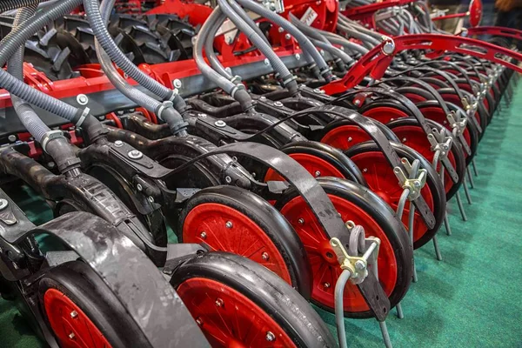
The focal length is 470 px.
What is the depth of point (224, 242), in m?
1.06
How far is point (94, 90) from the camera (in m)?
1.64
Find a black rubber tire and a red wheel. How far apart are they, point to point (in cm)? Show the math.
Black rubber tire: pixel (382, 220), depth ≈ 105.1 cm
Red wheel: pixel (326, 257), depth ≈ 106.0 cm
Offset across the image ≈ 15.1 cm
Depth offset = 106.0 - 105.1 = 0.9 cm
Straight-line distance = √(offset across the image² + depth offset²) = √(15.1² + 0.9²) = 15.1 cm
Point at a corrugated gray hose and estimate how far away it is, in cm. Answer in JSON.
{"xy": [17, 73], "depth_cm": 119.9}
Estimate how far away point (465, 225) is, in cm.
175.6
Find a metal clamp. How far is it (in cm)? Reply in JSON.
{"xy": [360, 249], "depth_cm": 90.9}
